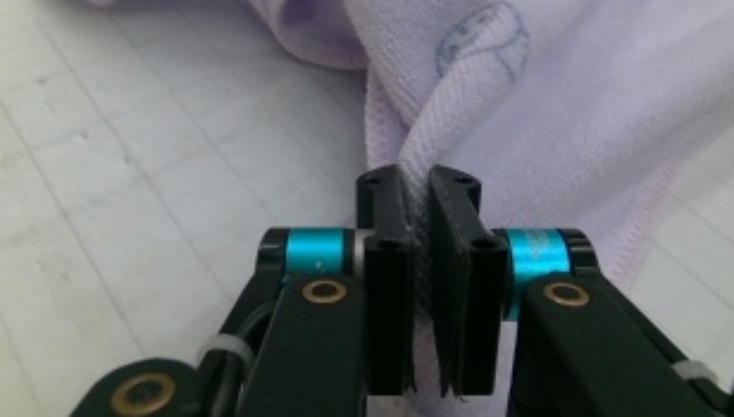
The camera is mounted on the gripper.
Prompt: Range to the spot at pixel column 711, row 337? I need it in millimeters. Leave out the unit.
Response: 128

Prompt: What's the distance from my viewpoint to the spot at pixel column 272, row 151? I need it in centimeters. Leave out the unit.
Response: 14.2

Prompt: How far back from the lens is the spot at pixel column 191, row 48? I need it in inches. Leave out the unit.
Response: 6.3

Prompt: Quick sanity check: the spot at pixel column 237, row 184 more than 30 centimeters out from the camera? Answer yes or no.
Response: No.

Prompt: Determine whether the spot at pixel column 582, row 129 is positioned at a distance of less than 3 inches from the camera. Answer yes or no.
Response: No.

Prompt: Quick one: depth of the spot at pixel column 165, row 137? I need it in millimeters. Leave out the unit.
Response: 139

